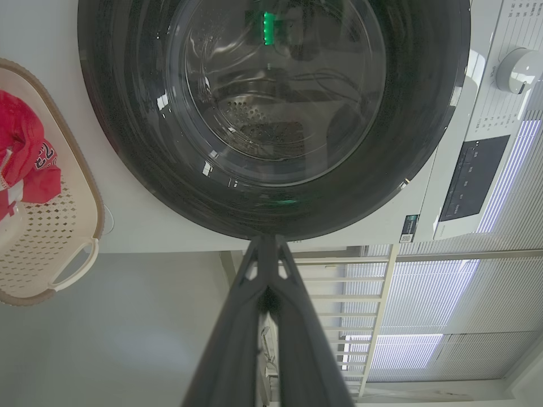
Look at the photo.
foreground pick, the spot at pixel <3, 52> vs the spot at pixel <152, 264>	The spot at pixel <3, 52>.
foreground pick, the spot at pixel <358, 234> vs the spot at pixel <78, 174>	The spot at pixel <78, 174>.
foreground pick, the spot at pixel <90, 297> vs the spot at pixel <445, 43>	The spot at pixel <445, 43>.
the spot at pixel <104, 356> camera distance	70 centimetres.
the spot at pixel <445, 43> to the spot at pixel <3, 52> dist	65 centimetres.
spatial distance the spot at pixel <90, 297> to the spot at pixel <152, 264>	31 centimetres.
